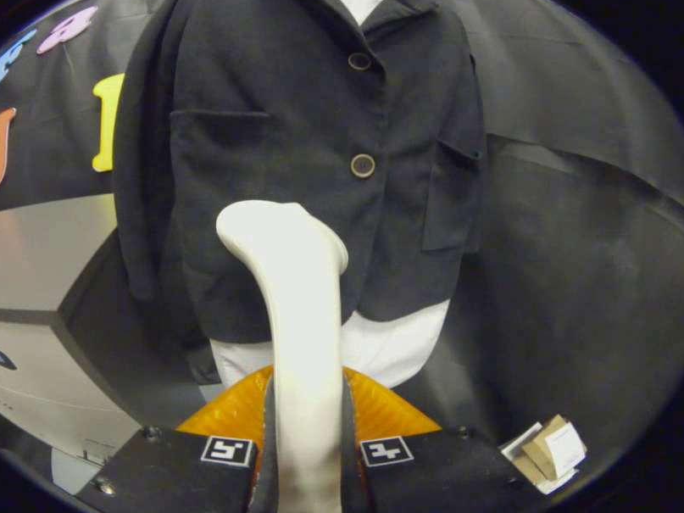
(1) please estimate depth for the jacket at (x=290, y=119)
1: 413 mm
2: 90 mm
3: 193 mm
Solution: 3
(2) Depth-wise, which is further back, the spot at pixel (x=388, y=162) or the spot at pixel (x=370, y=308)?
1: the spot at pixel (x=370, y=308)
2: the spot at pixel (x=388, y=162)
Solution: 1
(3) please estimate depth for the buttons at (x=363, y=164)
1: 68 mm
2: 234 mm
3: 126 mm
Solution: 2
